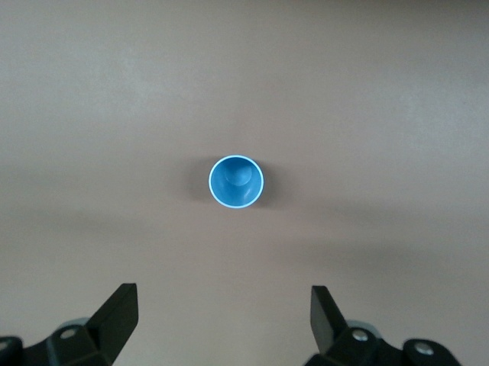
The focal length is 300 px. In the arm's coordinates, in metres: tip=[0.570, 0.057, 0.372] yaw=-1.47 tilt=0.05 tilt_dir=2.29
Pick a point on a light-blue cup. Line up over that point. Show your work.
Light-blue cup: at (237, 181)
Spot straight below the gripper: (246, 189)
Offset right in the picture: about -0.017 m
Offset up in the picture: about 0.012 m
Picture right, in the arm's axes = (cos(yaw), sin(yaw)) = (cos(-1.47), sin(-1.47)) = (0.101, -0.995)
Picture up, in the arm's axes = (-sin(yaw), cos(yaw)) = (0.995, 0.101)
Move = offset right * picture right + offset up * picture up = -0.017 * (0.101, -0.995) + 0.012 * (0.995, 0.101) = (0.010, 0.018) m
New position = tip + move = (0.570, 0.057) + (0.010, 0.018) = (0.580, 0.075) m
Length of the move = sqrt(0.010^2 + 0.018^2) = 0.021 m
Lined up before moving (within 0.02 m)? 0.021 >= 0.02, so no
